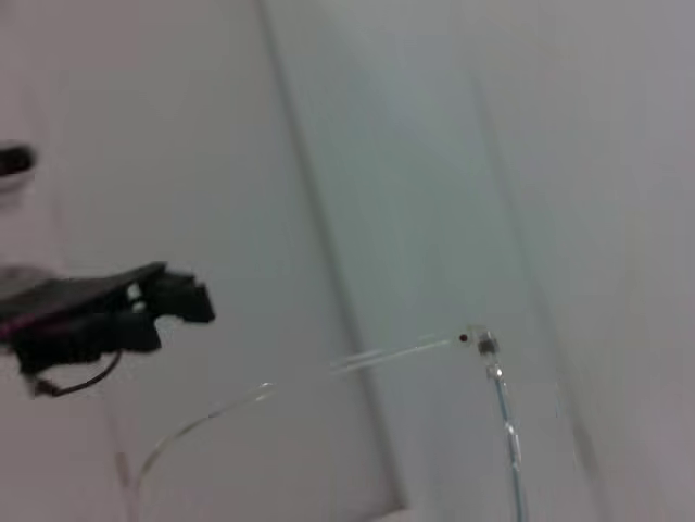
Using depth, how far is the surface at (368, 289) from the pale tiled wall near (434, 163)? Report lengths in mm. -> Estimated: 220 mm.
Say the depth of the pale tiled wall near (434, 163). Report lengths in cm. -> It's roughly 69.1 cm from the lens.
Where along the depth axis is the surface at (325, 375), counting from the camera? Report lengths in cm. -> Around 96.8 cm.
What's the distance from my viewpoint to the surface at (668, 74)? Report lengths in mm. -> 469 mm, roughly.
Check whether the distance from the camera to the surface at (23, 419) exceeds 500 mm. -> yes
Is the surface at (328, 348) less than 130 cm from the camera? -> yes
